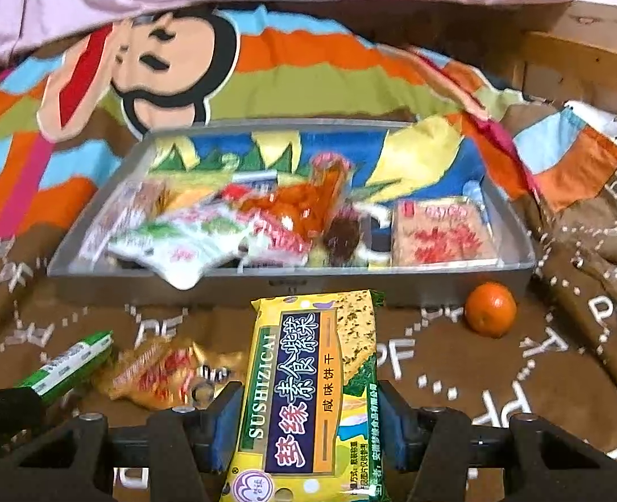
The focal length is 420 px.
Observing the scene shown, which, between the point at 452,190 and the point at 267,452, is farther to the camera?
the point at 452,190

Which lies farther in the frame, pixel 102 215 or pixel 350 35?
pixel 350 35

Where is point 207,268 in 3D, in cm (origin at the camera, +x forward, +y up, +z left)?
(27.0, -1.1, 6.5)

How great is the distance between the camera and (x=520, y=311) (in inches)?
10.08

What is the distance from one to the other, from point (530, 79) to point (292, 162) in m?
0.464

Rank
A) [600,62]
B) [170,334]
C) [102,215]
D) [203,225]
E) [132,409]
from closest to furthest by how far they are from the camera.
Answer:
[132,409] < [170,334] < [203,225] < [102,215] < [600,62]

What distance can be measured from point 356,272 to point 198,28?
20.11 inches

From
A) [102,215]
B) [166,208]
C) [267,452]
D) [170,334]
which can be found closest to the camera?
[267,452]

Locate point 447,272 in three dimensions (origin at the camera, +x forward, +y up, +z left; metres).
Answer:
(0.259, -0.013, -0.088)

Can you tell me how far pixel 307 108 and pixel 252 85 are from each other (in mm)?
82

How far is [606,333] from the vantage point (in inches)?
7.66

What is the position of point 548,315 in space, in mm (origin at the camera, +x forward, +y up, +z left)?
(248, -39, -159)

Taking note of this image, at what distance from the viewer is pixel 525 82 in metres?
0.629

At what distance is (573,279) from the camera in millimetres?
241

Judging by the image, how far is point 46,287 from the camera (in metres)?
0.294

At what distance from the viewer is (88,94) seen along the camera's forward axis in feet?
1.608

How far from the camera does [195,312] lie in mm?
284

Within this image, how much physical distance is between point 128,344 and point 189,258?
0.231 feet

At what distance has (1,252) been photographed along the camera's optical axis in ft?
0.994

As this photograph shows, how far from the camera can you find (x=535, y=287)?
0.269 meters

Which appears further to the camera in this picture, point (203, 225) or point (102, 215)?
point (102, 215)

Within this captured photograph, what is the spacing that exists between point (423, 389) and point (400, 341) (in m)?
0.038

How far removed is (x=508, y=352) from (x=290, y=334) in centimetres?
14.6
